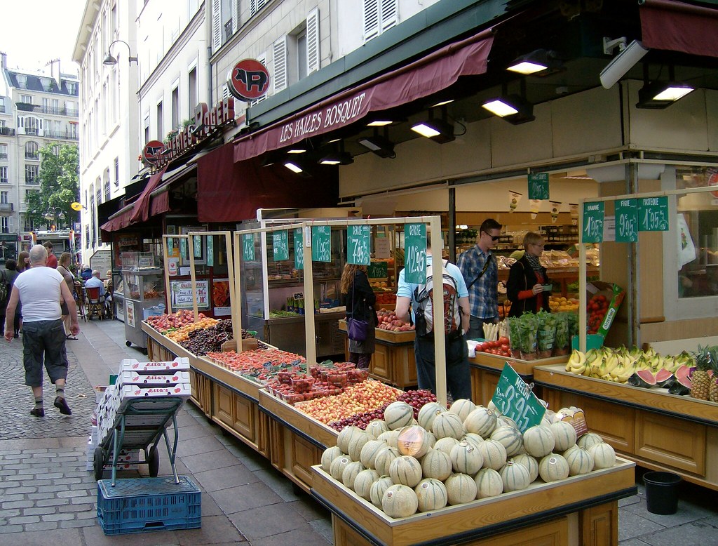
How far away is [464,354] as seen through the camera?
6.12 m

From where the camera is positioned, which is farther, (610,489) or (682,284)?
(682,284)

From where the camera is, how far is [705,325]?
287 inches

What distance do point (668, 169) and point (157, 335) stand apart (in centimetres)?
782

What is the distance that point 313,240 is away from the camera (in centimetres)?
573

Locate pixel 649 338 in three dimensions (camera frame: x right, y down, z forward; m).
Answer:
(3.18, 0.72, 6.88)

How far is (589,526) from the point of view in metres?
3.56

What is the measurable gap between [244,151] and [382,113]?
4.07 metres

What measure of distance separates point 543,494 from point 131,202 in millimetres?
19136

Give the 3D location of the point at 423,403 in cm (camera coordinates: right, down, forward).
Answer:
(49, 98, 471)

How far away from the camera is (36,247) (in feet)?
25.2

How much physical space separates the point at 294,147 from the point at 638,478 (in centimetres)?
714

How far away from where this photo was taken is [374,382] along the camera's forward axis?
18.9ft

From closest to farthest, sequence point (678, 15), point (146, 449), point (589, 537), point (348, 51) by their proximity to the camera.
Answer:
point (589, 537) < point (678, 15) < point (146, 449) < point (348, 51)

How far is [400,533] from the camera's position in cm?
298

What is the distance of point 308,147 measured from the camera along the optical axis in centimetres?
1046

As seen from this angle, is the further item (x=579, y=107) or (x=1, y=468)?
(x=579, y=107)

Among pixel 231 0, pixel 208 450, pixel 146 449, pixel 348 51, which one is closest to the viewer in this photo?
pixel 146 449

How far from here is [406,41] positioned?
7.59 m

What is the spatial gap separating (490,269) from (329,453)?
4.70 meters

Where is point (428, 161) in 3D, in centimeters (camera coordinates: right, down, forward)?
(107, -173, 974)

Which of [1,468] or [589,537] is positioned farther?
[1,468]

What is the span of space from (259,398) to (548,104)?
4.83m
